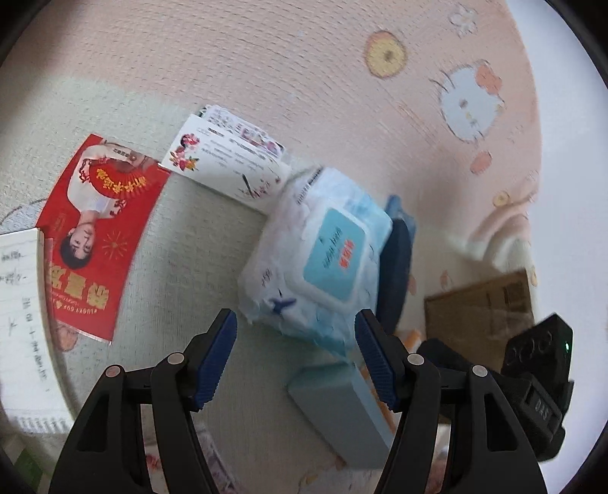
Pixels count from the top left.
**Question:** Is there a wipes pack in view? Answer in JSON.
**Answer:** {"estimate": true}

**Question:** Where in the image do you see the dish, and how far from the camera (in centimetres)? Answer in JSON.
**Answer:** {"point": null, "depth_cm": null}

